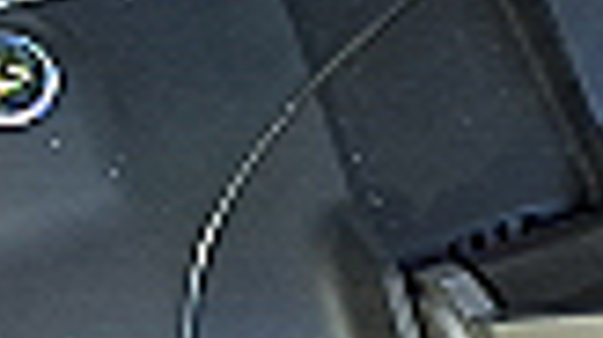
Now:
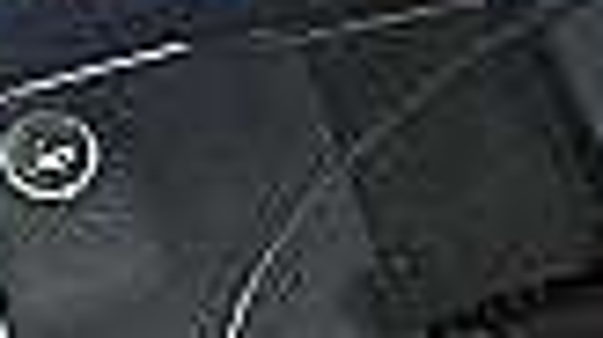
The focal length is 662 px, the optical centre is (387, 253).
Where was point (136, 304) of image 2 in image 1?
[98, 236]
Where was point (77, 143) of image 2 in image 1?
[32, 66]
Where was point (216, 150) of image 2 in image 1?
[181, 77]
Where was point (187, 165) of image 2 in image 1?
[150, 92]
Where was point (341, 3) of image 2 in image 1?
out of view
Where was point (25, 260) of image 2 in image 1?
out of view
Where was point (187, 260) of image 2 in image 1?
[151, 191]
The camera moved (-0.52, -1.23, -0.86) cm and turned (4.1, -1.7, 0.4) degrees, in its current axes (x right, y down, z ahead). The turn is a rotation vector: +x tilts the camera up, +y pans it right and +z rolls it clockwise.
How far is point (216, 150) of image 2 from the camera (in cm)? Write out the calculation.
Match in image 1: (181, 77)
Lens distortion: small
Without the rotation = (181, 77) rotated by (-4.1, 1.7, -0.4) degrees = (204, 129)
Shift in y = 129 − 150 = -21 px
Pixels from centre = 129 − 253 = -124 px
Depth = (focal length × move down − pixels from centre × move ahead) ÷ shift = (662 × (-1.23) − (-124) × (-0.86)) ÷ (-21) = (-814.26 − 106.64) ÷ (-21) = -920.9 ÷ (-21) = 43.9 cm
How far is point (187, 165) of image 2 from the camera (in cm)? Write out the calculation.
Match in image 1: (150, 92)
Lens distortion: small
Without the rotation = (150, 92) rotated by (-4.1, 1.7, -0.4) degrees = (174, 144)
Shift in y = 144 − 165 = -21 px
Pixels from centre = 144 − 253 = -109 px
Depth = (focal length × move down − pixels from centre × move ahead) ÷ shift = (662 × (-1.23) − (-109) × (-0.86)) ÷ (-21) = (-814.26 − 93.74) ÷ (-21) = -908 ÷ (-21) = 43.2 cm
